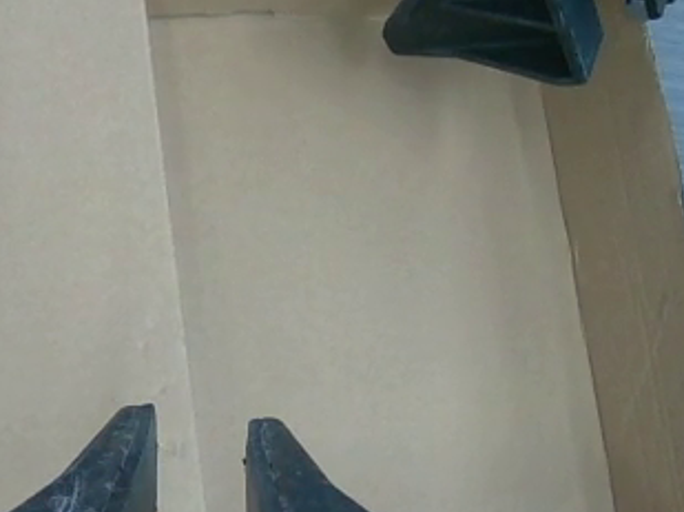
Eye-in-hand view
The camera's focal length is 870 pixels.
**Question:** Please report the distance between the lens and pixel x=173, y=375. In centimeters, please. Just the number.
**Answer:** 24.9

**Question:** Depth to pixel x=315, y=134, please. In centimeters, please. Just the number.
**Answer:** 35.8

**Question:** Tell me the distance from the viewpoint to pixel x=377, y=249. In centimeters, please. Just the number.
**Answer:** 35.6

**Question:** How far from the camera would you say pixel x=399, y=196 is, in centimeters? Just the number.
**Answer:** 36.6

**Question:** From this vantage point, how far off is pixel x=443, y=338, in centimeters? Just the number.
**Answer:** 35.8

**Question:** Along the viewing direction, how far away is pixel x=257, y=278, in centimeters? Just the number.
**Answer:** 33.4

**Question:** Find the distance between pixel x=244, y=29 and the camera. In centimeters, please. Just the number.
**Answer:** 35.8

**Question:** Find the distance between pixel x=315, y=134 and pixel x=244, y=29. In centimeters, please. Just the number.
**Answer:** 5.1

